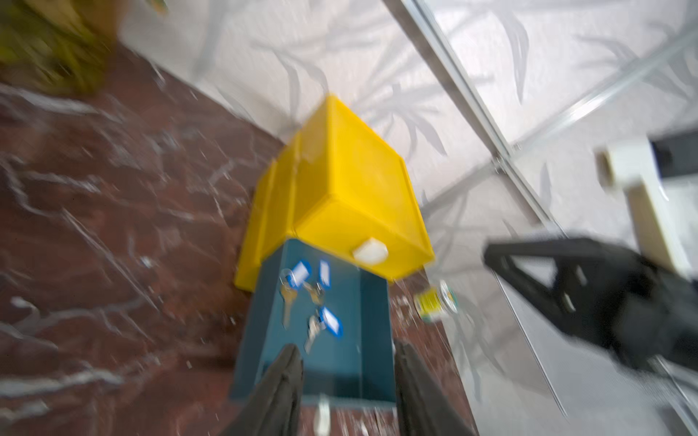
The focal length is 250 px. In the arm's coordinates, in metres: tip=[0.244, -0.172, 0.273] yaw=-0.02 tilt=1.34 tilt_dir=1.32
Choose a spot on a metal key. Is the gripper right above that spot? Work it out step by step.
Metal key: at (289, 293)
Where the gripper would land: (155, 424)
Gap right in the image ≈ 0.076 m
Gap up in the image ≈ 0.125 m
Image right, in the arm's axes = (cos(yaw), sin(yaw)) = (cos(-0.02), sin(-0.02)) = (1.000, -0.020)
Image up, in the arm's axes = (-sin(yaw), cos(yaw)) = (0.020, 1.000)
Move = gap right × image right + gap up × image up = 0.076 × (1.000, -0.020) + 0.125 × (0.020, 1.000) = (0.079, 0.123) m
Target = tip + move = (0.244, -0.172) + (0.079, 0.123) = (0.323, -0.049) m
Distance to move = √(0.079² + 0.123²) = 0.146 m
Lined up (within 0.02 m)? 0.146 ≥ 0.02, so no
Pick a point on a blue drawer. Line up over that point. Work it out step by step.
Blue drawer: at (347, 365)
Where the gripper would land: (155, 424)
Gap right in the image ≈ 0.186 m
Gap up in the image ≈ 0.067 m
Image right, in the arm's axes = (cos(yaw), sin(yaw)) = (cos(-0.02), sin(-0.02)) = (1.000, -0.020)
Image up, in the arm's axes = (-sin(yaw), cos(yaw)) = (0.020, 1.000)
Move = gap right × image right + gap up × image up = 0.186 × (1.000, -0.020) + 0.067 × (0.020, 1.000) = (0.187, 0.063) m
Target = tip + move = (0.244, -0.172) + (0.187, 0.063) = (0.431, -0.109) m
Distance to move = √(0.187² + 0.063²) = 0.197 m
Lined up before the move (within 0.02 m)? 0.197 ≥ 0.02, so no
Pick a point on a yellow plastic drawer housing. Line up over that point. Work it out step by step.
Yellow plastic drawer housing: at (335, 194)
Where the gripper would land: (155, 424)
Gap right in the image ≈ 0.027 m
Gap up in the image ≈ 0.147 m
Image right, in the arm's axes = (cos(yaw), sin(yaw)) = (cos(-0.02), sin(-0.02)) = (1.000, -0.020)
Image up, in the arm's axes = (-sin(yaw), cos(yaw)) = (0.020, 1.000)
Move = gap right × image right + gap up × image up = 0.027 × (1.000, -0.020) + 0.147 × (0.020, 1.000) = (0.030, 0.146) m
Target = tip + move = (0.244, -0.172) + (0.030, 0.146) = (0.274, -0.026) m
Distance to move = √(0.030² + 0.146²) = 0.149 m
Lined up before the move (within 0.02 m)? 0.149 ≥ 0.02, so no
